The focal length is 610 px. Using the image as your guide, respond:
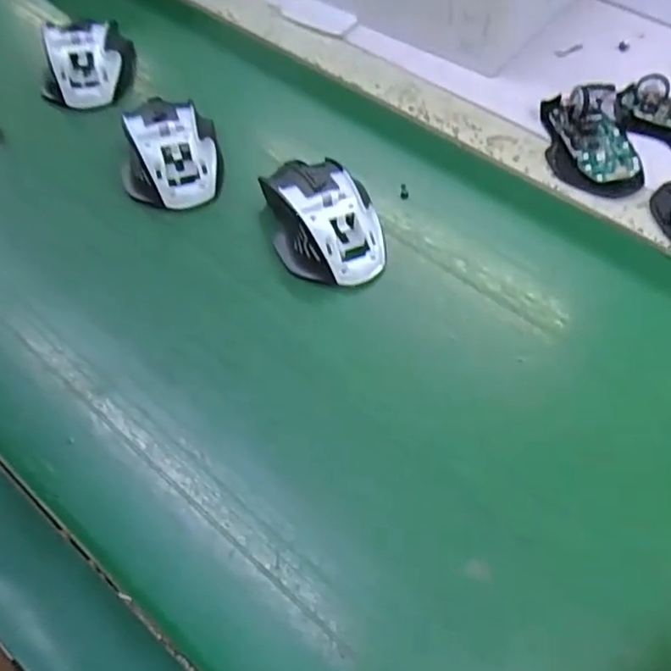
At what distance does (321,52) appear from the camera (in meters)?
0.573

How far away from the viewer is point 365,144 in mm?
500

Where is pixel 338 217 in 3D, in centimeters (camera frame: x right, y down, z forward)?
(0.2, -8.0, 41.4)

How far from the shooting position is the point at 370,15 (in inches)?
23.67

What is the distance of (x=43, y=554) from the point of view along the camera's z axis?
0.304 meters

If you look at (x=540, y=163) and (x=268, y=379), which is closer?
(x=268, y=379)

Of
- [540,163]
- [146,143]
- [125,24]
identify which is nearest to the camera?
[146,143]

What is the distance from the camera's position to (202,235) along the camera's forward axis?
17.75 inches

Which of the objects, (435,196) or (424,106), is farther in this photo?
(424,106)

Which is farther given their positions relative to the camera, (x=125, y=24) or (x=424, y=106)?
(x=125, y=24)

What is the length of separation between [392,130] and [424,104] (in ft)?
0.156

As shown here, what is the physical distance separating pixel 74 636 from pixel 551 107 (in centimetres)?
51.1

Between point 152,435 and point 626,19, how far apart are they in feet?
1.996

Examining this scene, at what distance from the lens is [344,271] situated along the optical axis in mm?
411

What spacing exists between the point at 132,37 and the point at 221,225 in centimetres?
25.8

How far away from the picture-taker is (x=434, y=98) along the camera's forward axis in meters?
0.540

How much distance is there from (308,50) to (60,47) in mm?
217

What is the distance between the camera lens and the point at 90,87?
20.28 inches

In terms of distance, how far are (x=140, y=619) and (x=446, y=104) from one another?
45.6cm

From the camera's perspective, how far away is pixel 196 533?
0.315m

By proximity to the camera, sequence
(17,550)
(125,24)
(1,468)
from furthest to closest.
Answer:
(125,24) → (1,468) → (17,550)

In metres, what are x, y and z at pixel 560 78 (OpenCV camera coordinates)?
(0.209, -0.239, 0.569)

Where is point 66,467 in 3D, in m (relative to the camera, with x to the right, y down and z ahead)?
(-0.147, 0.072, 0.335)
